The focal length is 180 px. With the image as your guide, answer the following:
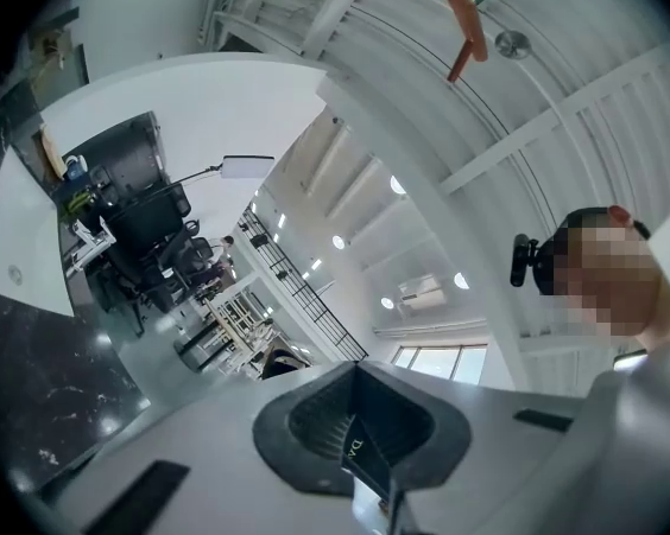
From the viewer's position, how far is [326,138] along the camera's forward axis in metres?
5.325

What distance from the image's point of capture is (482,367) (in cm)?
297.7

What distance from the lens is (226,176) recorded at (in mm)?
1281

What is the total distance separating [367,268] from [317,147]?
16.166 feet

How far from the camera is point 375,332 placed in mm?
6993

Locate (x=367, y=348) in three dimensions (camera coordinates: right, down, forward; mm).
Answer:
(1277, 3269, 6757)

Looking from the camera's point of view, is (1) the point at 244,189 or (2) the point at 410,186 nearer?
(2) the point at 410,186

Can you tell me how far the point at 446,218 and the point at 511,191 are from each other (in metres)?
0.572

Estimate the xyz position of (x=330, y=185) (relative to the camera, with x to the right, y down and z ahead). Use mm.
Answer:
(-192, -3079, 6428)

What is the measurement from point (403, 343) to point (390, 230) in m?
4.012

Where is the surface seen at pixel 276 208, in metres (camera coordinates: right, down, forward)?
(-2.509, -2.511, 7.328)

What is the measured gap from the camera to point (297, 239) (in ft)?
23.664

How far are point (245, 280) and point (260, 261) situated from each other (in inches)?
33.36

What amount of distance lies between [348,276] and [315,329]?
2534 millimetres

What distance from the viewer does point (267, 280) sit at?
6000 mm

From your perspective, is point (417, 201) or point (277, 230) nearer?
point (417, 201)

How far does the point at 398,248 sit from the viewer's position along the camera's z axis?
5.706 meters

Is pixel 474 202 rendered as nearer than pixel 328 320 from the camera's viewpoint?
Yes

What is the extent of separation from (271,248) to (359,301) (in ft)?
13.768

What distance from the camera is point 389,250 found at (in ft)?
19.786

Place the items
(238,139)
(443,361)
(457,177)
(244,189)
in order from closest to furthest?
1. (457,177)
2. (238,139)
3. (244,189)
4. (443,361)

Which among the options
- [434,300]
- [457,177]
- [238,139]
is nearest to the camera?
[457,177]

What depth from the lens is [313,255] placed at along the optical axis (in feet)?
23.307
